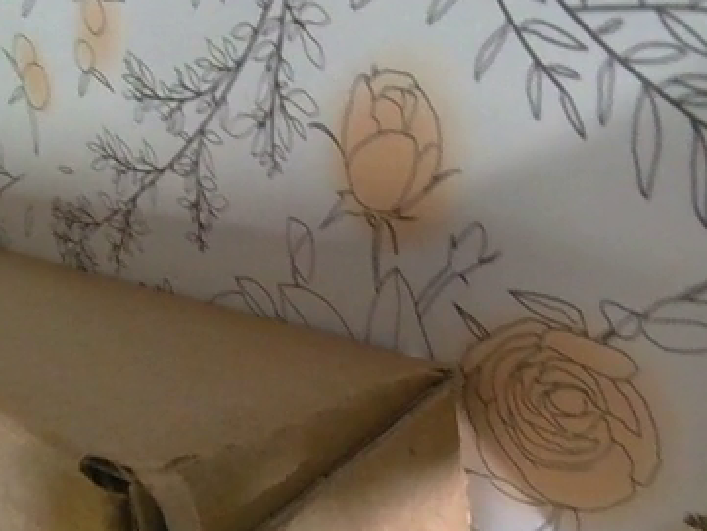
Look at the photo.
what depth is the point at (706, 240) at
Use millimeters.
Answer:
It's roughly 76mm from the lens.
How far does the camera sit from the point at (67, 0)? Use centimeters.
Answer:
13.9cm.
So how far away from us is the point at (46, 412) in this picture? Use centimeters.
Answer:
8.4cm, roughly.
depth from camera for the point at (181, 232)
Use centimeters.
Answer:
13.8cm, roughly.
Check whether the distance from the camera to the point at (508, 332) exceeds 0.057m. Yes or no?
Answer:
Yes.
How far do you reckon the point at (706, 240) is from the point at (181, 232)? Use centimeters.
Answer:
It's about 9.0cm.
